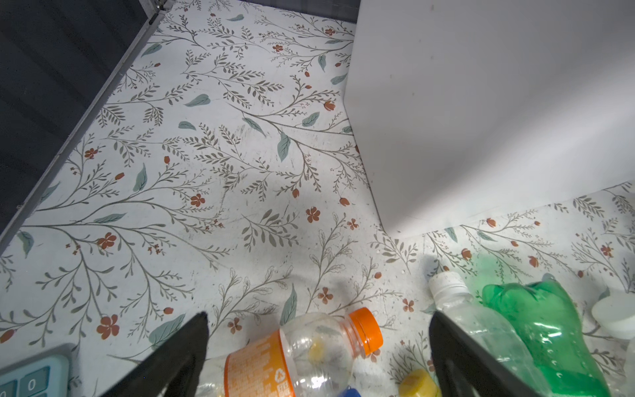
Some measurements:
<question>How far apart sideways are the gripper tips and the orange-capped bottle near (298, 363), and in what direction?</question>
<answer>0.5 inches to the left</answer>
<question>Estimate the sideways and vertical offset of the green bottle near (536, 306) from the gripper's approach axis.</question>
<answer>7.3 inches to the right, 2.8 inches down</answer>
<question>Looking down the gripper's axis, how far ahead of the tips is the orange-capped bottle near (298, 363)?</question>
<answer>Approximately 1.1 inches</answer>
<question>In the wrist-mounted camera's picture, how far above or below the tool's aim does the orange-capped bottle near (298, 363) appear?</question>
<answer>2.9 inches down</answer>
